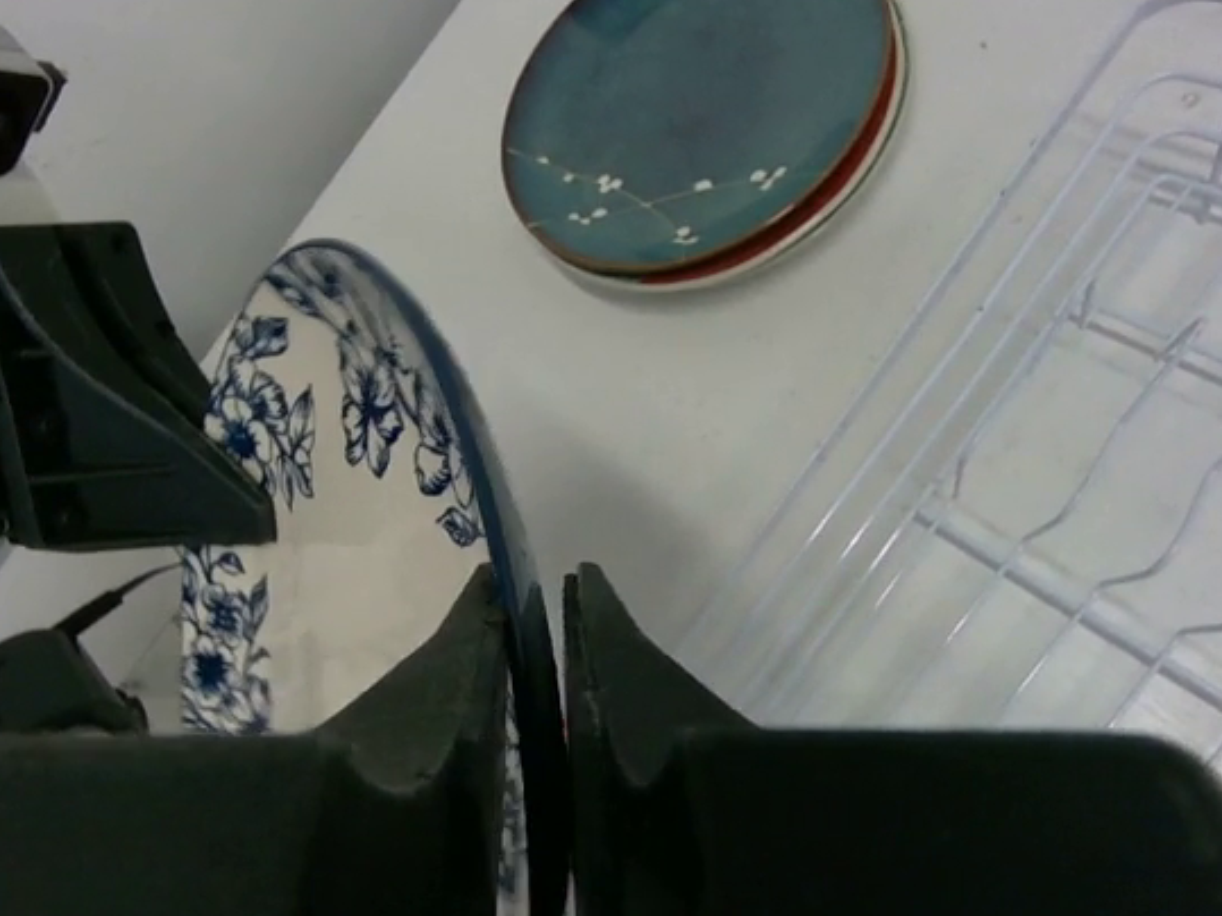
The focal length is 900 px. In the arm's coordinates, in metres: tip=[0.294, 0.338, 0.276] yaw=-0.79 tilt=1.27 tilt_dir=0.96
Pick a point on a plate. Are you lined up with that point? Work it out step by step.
Plate: pixel (377, 463)
Going straight down, the gripper lands at: (874, 713)
Gap right in the picture: about -0.061 m
Gap up in the picture: about 0.042 m
Picture right, in the arm's axes = (cos(yaw), sin(yaw)) = (cos(-0.79), sin(-0.79)) = (0.704, -0.710)
Picture up, in the arm's axes = (-sin(yaw), cos(yaw)) = (0.710, 0.704)
Move = gap right * picture right + gap up * picture up = -0.061 * (0.704, -0.710) + 0.042 * (0.710, 0.704) = (-0.013, 0.073) m
Goal = tip + move = (0.294, 0.338) + (-0.013, 0.073) = (0.281, 0.411) m
Length of the move = sqrt((-0.013)^2 + 0.073^2) = 0.074 m
Lined up (within 0.02 m)? 0.074 >= 0.02, so no
